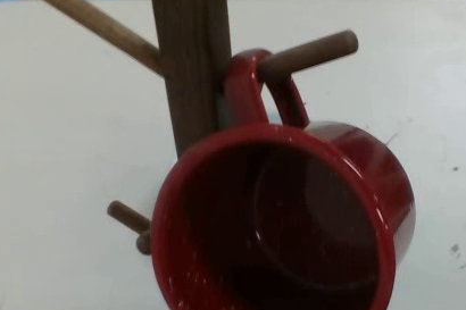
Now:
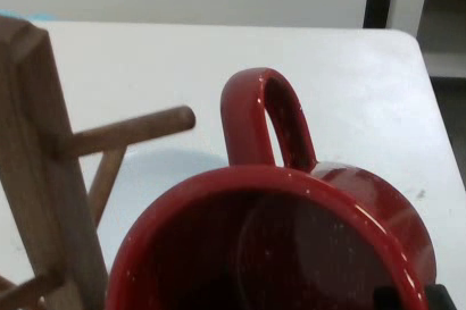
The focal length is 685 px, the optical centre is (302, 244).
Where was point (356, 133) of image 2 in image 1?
[429, 96]
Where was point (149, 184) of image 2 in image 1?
hidden
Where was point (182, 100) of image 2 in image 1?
hidden
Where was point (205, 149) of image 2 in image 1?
hidden
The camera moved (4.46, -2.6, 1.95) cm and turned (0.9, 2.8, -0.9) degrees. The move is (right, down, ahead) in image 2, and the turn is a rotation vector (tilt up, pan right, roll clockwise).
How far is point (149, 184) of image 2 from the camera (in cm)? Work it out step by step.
Same point in image 1: hidden, so can't triangulate
Depth ≈ 62.9 cm
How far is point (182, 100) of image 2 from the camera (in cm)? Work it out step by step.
Same point in image 1: hidden, so can't triangulate
Depth ≈ 71.7 cm
